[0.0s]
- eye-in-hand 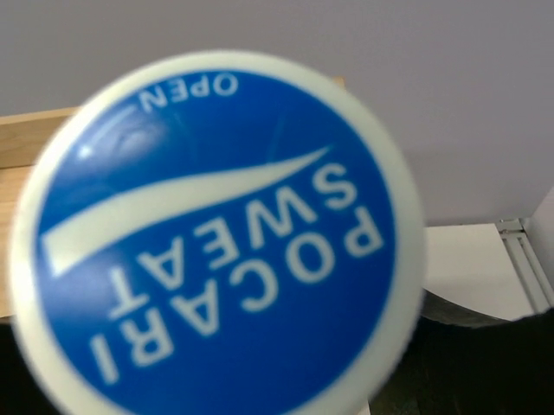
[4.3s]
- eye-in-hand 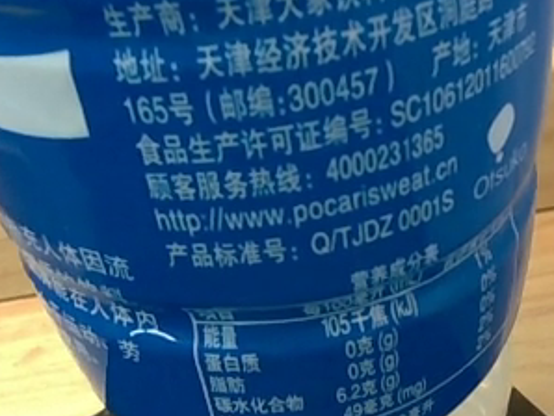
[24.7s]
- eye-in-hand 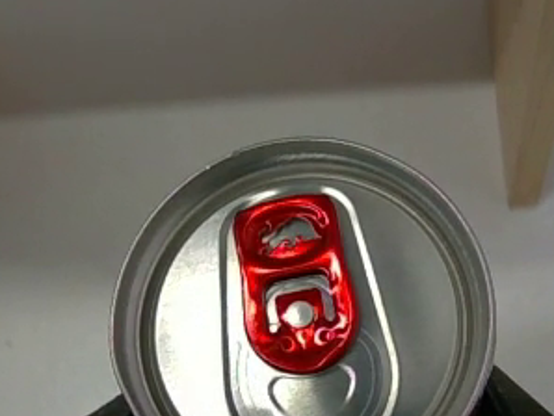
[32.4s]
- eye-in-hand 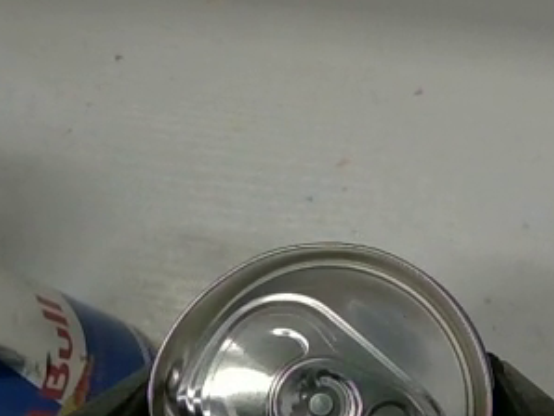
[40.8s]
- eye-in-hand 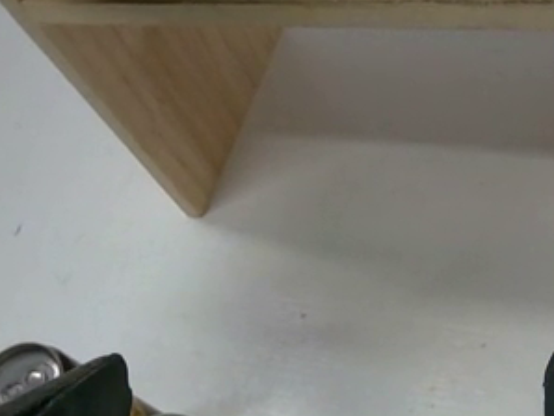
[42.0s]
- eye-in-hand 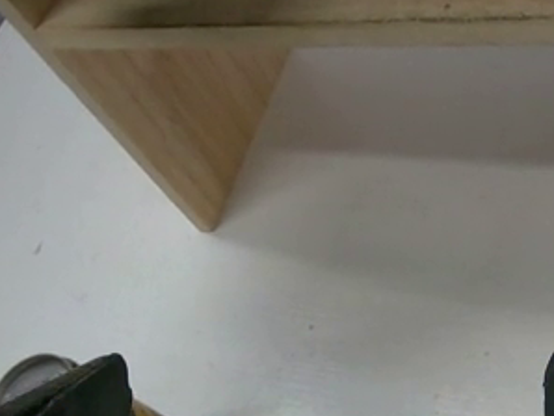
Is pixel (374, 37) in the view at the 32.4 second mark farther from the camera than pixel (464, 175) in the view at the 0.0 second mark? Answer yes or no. No.
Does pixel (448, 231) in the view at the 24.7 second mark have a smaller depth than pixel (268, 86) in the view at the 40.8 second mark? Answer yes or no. Yes.
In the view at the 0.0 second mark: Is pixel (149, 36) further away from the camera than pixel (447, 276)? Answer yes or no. No.
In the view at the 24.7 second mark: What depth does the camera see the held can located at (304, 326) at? 97 mm.
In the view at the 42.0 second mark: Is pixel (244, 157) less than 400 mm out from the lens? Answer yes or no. No.
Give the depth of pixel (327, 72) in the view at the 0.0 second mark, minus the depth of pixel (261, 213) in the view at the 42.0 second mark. -120 mm.
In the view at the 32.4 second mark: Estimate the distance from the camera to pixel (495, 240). 263 mm.
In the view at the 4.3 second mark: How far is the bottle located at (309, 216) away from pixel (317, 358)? 15 mm.
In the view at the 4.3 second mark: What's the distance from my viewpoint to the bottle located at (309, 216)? 59 mm.
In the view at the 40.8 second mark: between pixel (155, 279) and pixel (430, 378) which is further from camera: Pixel (155, 279).
